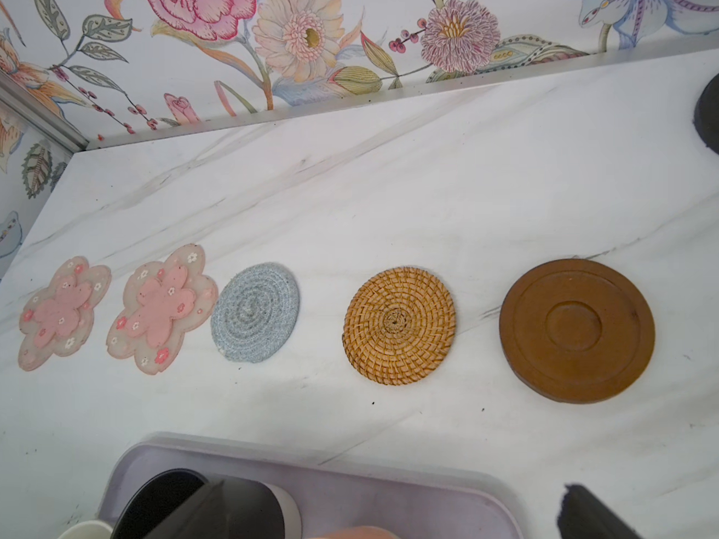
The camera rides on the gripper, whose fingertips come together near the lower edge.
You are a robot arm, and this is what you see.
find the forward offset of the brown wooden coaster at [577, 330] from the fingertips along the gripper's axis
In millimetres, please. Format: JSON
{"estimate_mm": 185}

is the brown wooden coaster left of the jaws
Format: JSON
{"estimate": false}

